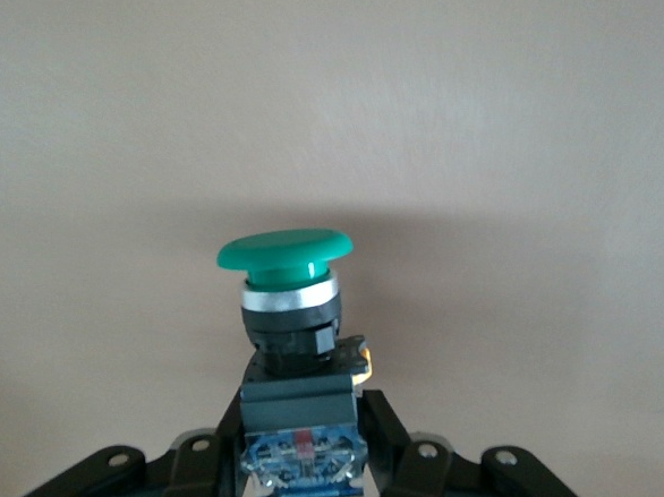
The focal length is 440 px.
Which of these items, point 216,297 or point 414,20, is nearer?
point 414,20

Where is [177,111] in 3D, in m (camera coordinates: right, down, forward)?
(-0.093, -0.083, 0.266)

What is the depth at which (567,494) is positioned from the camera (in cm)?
9.4

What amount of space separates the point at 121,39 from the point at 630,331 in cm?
35.2

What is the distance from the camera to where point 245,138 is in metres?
0.26

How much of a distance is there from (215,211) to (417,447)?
201 mm

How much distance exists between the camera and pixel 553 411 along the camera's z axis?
0.892ft

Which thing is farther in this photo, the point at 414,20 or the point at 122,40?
the point at 122,40

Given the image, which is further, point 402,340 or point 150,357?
point 150,357

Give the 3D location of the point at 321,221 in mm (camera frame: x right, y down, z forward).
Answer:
(-6, -17, 268)

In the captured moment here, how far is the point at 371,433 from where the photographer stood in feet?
0.43

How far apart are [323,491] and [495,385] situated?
183 mm

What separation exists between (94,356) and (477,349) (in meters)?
0.26

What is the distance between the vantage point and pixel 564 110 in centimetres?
24.1

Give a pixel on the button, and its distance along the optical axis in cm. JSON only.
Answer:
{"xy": [288, 308], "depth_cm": 11.9}

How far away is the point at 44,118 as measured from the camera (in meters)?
0.28

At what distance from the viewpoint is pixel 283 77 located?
25.6 centimetres

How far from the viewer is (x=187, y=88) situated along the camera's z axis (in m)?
0.26
